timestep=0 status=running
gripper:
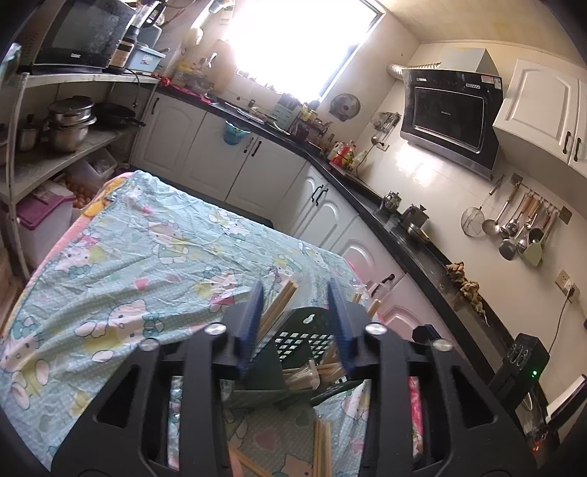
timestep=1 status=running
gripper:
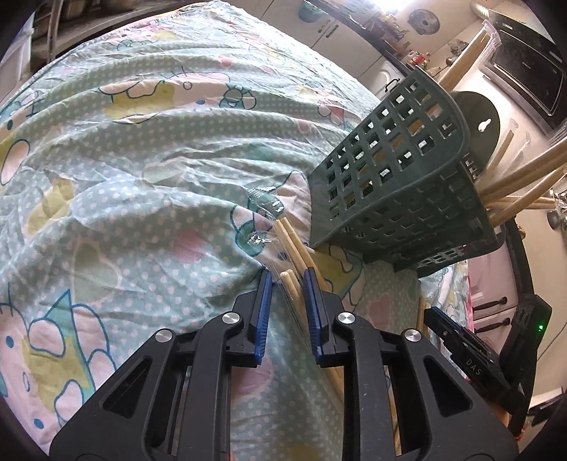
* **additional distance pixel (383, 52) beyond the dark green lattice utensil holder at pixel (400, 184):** 941 millimeters
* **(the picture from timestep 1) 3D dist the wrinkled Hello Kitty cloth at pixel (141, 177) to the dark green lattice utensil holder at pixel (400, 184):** 135 millimeters
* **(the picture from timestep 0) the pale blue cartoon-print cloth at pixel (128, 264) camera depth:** 304 millimeters
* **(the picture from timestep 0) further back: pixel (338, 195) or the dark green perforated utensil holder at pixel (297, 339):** pixel (338, 195)
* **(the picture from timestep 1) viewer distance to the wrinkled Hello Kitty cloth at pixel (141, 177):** 100 millimeters
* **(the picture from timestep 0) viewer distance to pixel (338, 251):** 1043 millimeters
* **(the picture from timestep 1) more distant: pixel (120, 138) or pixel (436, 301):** pixel (436, 301)
